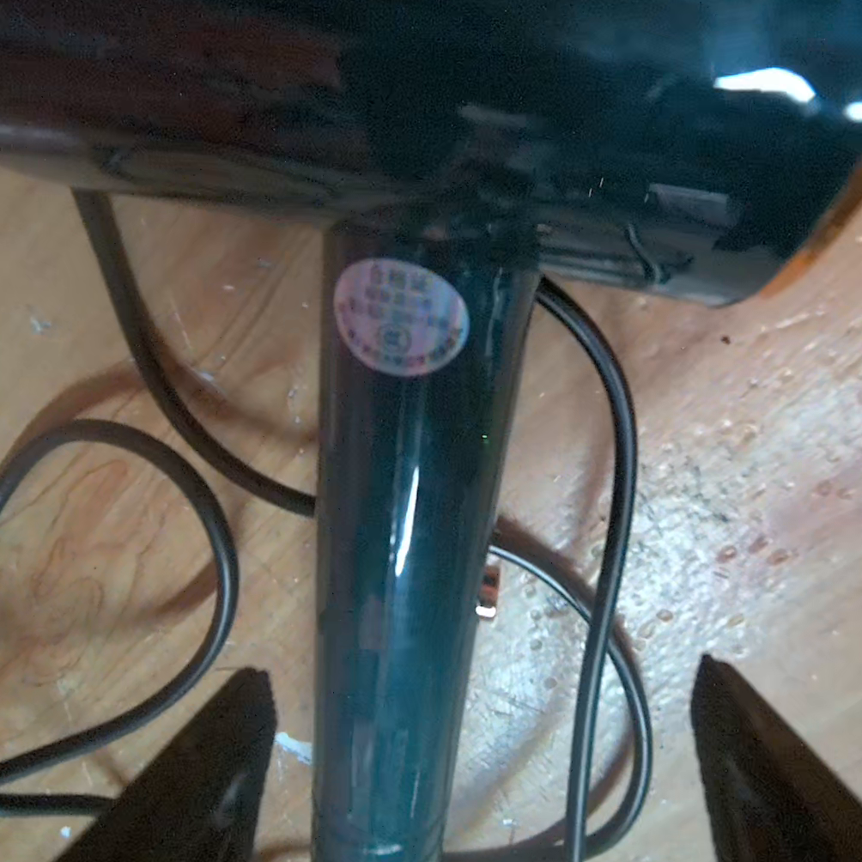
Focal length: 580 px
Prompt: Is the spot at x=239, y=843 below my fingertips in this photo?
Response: yes

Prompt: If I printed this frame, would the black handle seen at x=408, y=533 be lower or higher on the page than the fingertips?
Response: higher

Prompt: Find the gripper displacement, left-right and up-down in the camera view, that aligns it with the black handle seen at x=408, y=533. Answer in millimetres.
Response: 13 to the left and 26 up

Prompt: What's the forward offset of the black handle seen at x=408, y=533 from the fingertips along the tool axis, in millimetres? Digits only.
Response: 8

